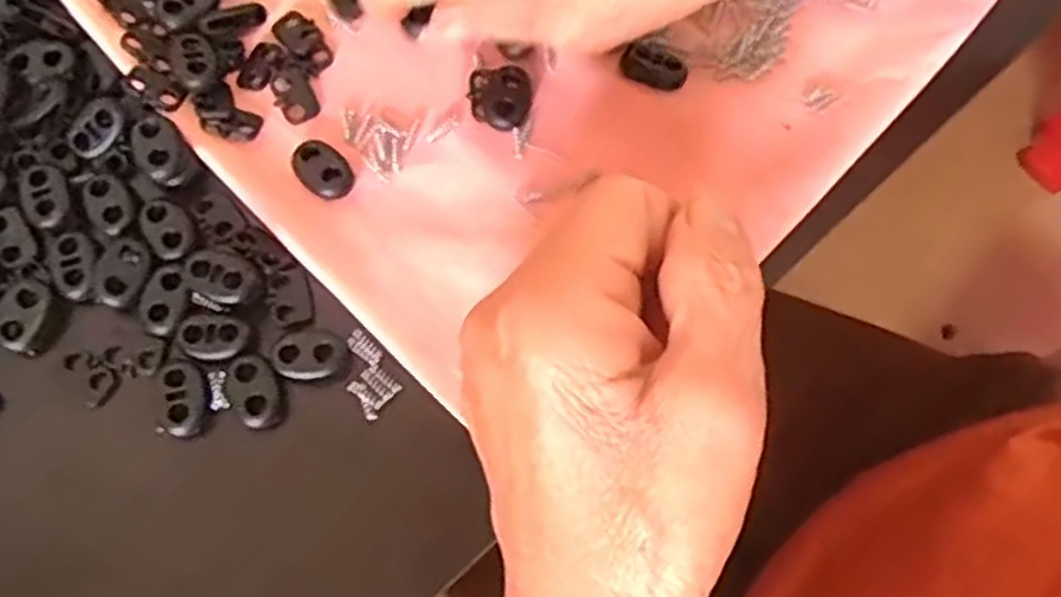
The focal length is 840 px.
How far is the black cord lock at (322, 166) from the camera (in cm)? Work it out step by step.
Endpoints: (298, 145), (348, 193)
Real span ≈ 2.2 cm
Span in the image = sqrt((348 - 298)^2 + (193 - 145)^2) = 69 px
Distance from the camera = focal length * real span / span in the image = 840 * 2.2 / 69 = 26.8 cm
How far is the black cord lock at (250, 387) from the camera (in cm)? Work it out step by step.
Endpoints: (254, 354), (254, 429)
Real span ≈ 2.2 cm
Span in the image = 429 - 354 = 75 px
Distance from the camera = focal length * real span / span in the image = 840 * 2.2 / 75 = 24.6 cm
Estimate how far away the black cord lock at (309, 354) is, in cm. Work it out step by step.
Endpoints: (268, 354), (350, 354)
Real span ≈ 2.4 cm
Span in the image = 350 - 268 = 82 px
Distance from the camera = focal length * real span / span in the image = 840 * 2.4 / 82 = 24.6 cm
